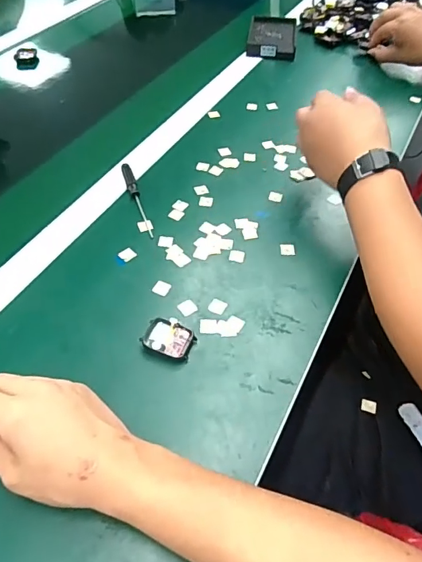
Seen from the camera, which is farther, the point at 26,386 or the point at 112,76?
the point at 112,76

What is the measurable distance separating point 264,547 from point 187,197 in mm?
401

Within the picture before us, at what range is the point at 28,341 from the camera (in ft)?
1.40

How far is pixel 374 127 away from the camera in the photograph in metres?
0.45

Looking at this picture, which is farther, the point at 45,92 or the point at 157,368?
the point at 45,92

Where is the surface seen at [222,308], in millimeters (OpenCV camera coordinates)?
(12, 28, 451)

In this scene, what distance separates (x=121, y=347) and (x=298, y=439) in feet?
0.69

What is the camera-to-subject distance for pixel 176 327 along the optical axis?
1.393 feet

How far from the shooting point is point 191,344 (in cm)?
41.9

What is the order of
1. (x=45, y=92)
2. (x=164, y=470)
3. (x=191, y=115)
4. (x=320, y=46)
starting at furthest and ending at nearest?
(x=45, y=92) > (x=320, y=46) > (x=191, y=115) > (x=164, y=470)

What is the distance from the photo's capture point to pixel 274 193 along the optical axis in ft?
1.85

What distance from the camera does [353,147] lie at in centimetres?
44.5

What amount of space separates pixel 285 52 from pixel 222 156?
0.32 metres

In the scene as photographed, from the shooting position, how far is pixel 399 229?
1.294 ft

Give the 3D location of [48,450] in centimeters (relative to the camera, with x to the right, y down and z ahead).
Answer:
(-11.3, 11.8, 30.5)

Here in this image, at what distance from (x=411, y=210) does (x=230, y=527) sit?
1.011ft

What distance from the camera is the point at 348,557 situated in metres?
0.25

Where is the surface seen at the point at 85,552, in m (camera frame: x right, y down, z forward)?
(-0.091, 0.196, 0.315)

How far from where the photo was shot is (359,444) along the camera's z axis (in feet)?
1.54

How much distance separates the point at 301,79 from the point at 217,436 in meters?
0.65

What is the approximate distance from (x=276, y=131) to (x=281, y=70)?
7.90 inches

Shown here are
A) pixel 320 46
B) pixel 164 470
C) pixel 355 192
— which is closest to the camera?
pixel 164 470

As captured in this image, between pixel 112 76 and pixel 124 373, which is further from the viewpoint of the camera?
pixel 112 76
